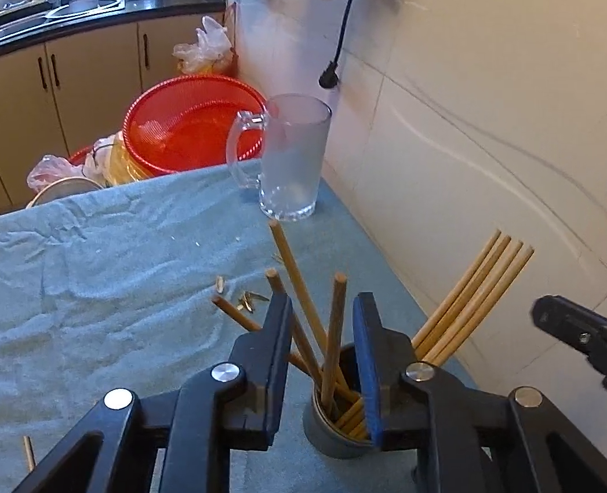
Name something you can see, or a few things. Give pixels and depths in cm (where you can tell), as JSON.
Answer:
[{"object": "teal cloth", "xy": [66, 289], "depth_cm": 35.3}, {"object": "small grey cup", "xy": [333, 435], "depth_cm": 22.7}, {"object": "glass mug", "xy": [289, 161]}, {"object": "red basin", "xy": [187, 126], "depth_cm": 85.1}]

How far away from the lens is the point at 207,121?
2.811 feet

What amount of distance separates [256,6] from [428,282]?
0.887 meters

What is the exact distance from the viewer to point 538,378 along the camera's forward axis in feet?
1.277

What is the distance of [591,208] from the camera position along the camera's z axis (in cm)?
27.8

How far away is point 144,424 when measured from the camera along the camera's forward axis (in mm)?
73

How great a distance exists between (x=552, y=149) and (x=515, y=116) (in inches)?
2.38

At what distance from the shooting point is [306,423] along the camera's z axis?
0.943 feet

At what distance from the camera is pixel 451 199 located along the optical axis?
0.467 m

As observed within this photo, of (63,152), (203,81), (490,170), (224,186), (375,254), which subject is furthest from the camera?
(63,152)

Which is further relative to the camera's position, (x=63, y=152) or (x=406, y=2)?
(x=63, y=152)

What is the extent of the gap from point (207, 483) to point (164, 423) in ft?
0.079

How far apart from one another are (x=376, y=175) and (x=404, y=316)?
0.297 meters

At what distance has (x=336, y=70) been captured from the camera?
619mm

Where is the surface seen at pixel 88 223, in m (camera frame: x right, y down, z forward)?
(-0.295, -0.024, 0.423)

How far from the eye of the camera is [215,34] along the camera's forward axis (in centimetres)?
97.1

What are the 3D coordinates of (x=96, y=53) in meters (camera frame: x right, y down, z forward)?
(-0.779, -0.682, 1.006)

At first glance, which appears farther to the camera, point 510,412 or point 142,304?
point 142,304
